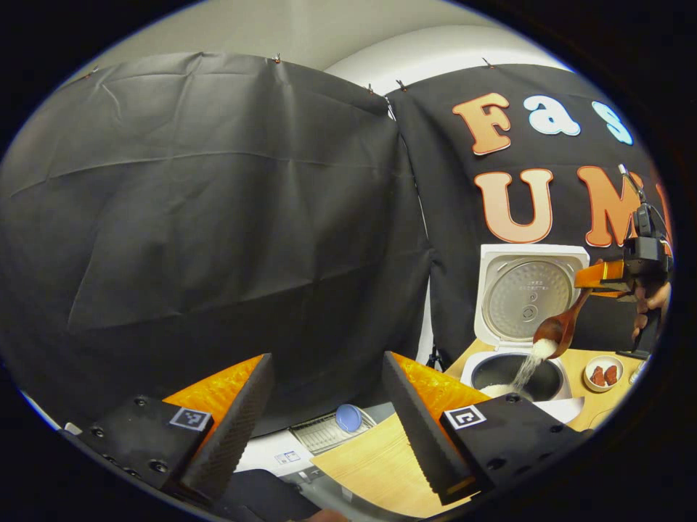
| pixel (253, 227) camera depth | 50.0 cm |
| extra depth of pixel (435, 287) over pixel (205, 412) | 104.8 cm |
| depth at pixel (190, 178) | 38.6 cm |
| pixel (210, 317) depth estimate | 43.9 cm |
| depth reading for pixel (451, 249) | 101.4 cm |
| pixel (409, 325) z-depth | 107.2 cm |
